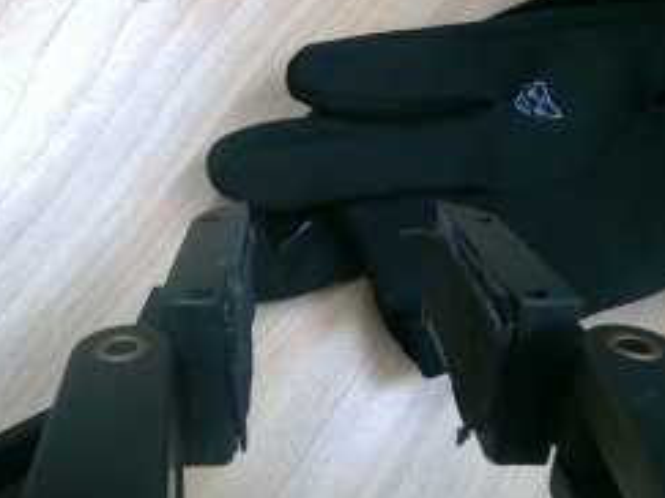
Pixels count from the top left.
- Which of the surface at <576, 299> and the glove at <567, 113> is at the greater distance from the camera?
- The glove at <567, 113>
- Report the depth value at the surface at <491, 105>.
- 17.7 centimetres
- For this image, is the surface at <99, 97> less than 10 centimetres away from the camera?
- No
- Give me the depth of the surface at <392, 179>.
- 16.7 centimetres
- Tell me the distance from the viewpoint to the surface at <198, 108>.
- 18.2 centimetres
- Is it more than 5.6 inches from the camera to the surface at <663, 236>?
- Yes
